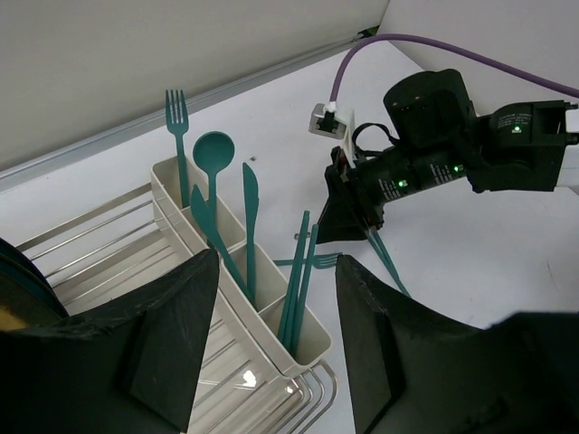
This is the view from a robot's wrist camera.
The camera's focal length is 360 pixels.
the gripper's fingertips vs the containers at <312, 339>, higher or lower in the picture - Higher.
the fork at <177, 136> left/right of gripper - Left.
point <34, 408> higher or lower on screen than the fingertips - Lower.
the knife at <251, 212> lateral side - Left.
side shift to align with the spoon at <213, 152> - Left: 7.2 centimeters.
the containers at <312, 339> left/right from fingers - Right: 2.8 centimeters.
